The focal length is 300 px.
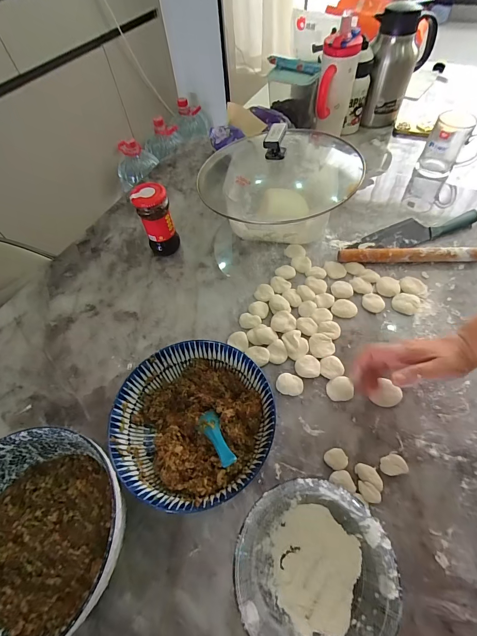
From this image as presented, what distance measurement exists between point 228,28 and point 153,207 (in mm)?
1968

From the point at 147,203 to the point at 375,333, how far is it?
0.464 metres

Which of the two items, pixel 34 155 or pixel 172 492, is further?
pixel 34 155

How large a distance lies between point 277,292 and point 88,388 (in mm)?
373

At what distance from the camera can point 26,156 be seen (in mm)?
1702

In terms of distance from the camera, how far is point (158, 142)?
1.807m

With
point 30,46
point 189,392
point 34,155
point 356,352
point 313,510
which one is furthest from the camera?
point 34,155

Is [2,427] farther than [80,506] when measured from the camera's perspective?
Yes

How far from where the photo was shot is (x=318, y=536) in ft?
1.160

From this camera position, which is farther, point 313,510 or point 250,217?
point 250,217

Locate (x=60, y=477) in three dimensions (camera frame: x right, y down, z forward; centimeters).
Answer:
(-22.7, 20.4, 38.7)

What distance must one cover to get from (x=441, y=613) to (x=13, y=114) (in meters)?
2.217

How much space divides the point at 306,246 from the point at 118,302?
1.319 ft

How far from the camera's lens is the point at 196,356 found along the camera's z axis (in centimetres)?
45.1

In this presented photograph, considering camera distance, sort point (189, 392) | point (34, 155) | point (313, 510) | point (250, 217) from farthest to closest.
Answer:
point (34, 155) > point (250, 217) > point (189, 392) > point (313, 510)

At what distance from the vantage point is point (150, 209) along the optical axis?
56.0 centimetres

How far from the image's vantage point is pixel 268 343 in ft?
1.692

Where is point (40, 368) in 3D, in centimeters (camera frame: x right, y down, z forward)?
(-34.4, 8.7, 52.5)

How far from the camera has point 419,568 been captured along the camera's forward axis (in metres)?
0.351

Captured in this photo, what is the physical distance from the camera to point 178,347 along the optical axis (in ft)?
1.439

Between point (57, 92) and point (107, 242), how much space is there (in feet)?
4.348

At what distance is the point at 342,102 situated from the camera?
0.818 metres

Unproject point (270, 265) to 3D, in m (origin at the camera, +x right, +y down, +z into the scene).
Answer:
(0.066, -0.110, 0.626)
